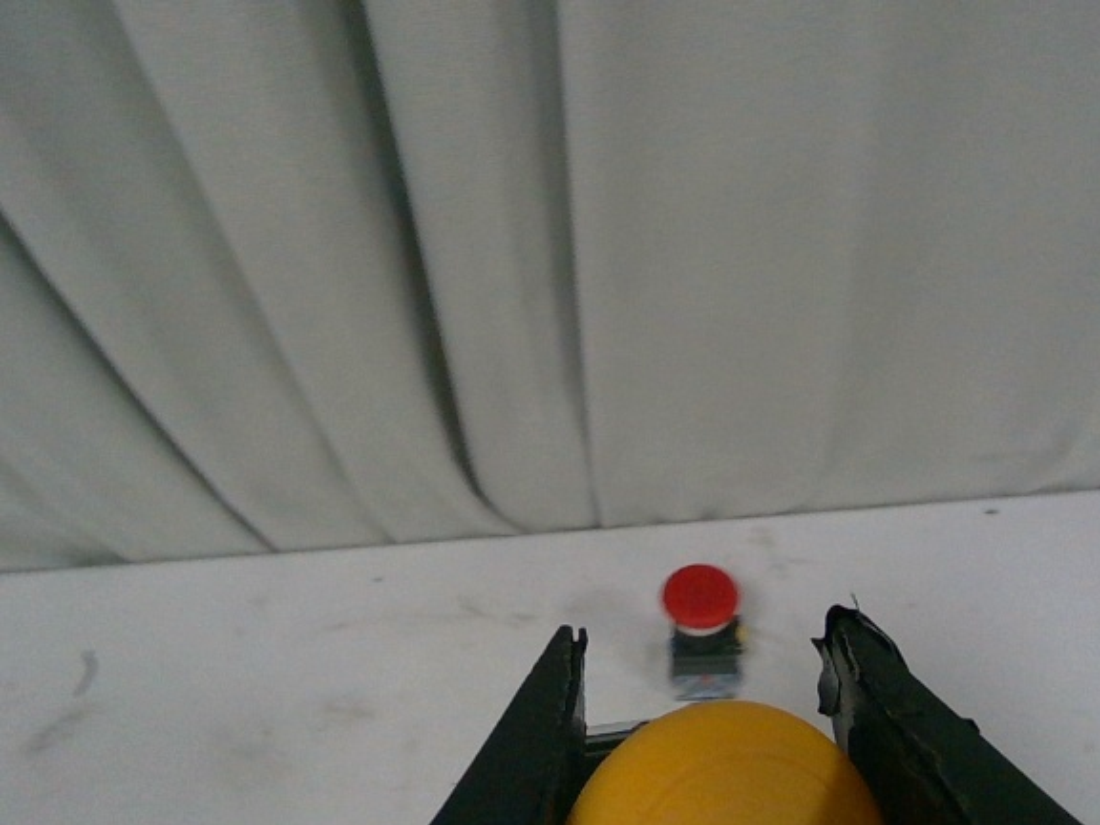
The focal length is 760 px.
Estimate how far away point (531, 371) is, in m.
0.386
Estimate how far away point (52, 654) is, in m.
0.490
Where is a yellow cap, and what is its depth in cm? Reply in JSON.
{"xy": [726, 818], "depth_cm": 7.3}
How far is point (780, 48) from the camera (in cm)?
27.7
